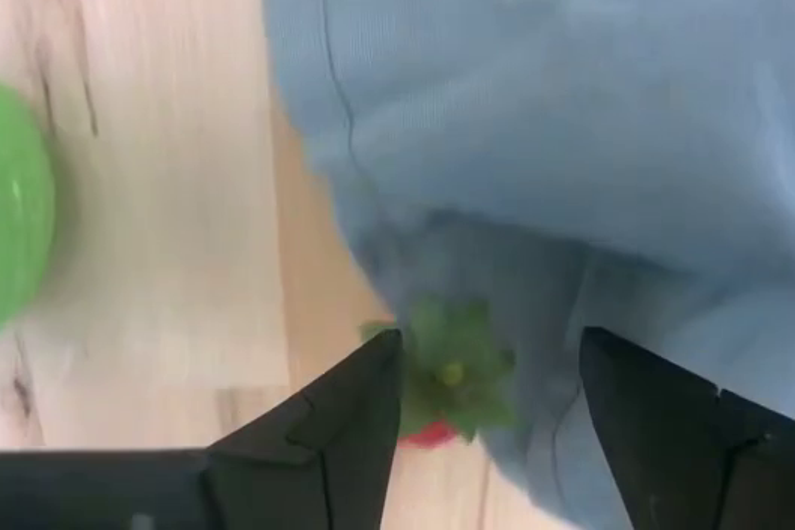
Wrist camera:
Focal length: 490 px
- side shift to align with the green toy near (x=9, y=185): Left: 10.1 cm.
